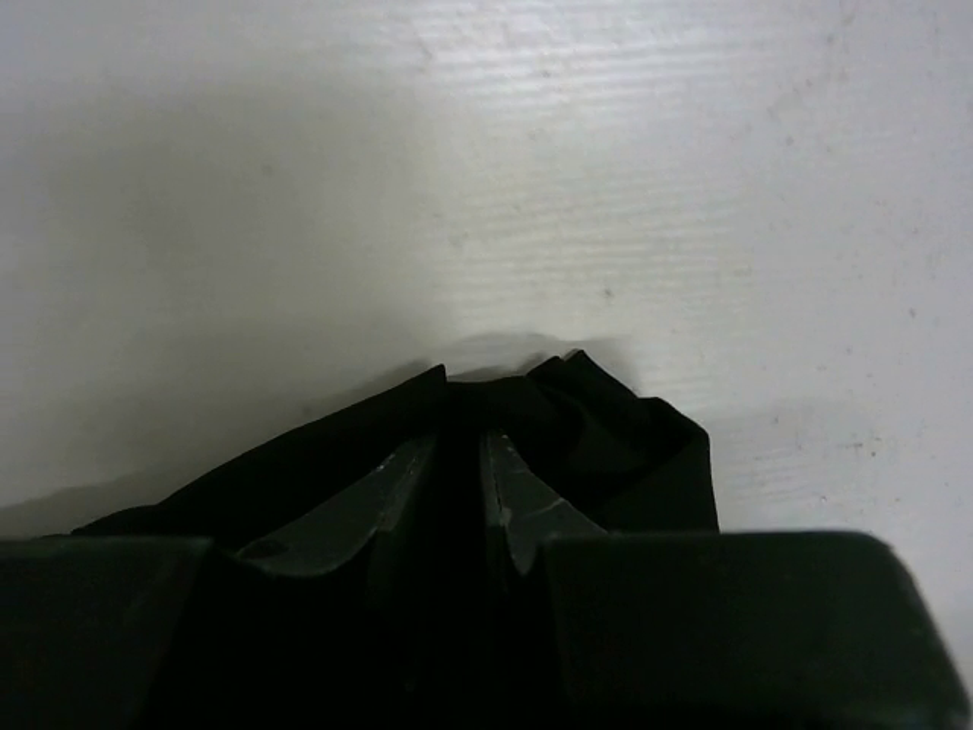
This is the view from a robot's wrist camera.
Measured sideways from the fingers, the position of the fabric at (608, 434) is 0.04 m to the right.
